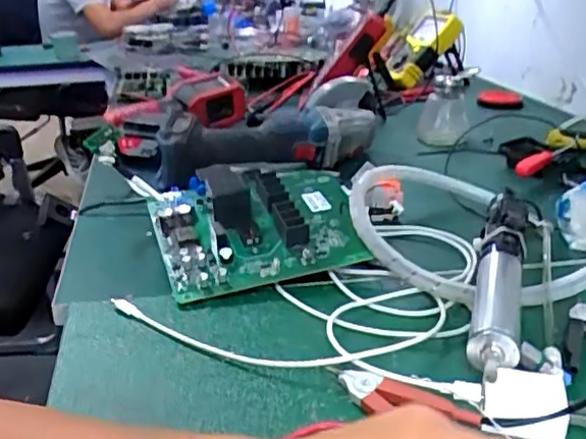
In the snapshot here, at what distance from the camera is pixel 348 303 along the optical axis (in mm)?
510

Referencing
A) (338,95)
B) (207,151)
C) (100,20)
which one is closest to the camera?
(207,151)

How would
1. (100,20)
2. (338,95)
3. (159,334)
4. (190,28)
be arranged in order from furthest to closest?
(100,20) > (190,28) > (338,95) > (159,334)

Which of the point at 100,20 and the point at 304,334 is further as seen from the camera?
the point at 100,20

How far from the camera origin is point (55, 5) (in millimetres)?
2188

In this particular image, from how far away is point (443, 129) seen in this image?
0.97 metres

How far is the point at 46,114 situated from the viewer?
7.823 ft

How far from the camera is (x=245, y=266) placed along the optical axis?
54.7 centimetres

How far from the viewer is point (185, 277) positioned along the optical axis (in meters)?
0.53

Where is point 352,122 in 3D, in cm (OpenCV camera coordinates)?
(7.7, -12.6, 83.5)

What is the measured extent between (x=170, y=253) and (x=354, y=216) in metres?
0.17

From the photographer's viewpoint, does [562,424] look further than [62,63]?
No

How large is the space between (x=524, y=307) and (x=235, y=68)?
0.92m

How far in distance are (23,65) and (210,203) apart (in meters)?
1.30

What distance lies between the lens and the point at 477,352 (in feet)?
1.38

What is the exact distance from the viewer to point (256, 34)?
203.5cm

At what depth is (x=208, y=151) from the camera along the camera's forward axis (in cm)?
75.4

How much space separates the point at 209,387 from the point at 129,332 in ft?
0.32

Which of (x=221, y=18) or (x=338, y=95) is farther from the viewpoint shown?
(x=221, y=18)

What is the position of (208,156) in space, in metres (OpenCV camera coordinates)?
(-0.099, -0.074, 0.738)

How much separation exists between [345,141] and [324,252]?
1.117 ft

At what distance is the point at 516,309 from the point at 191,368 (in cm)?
26.0

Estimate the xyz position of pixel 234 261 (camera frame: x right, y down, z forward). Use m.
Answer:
(-0.050, 0.036, 0.541)
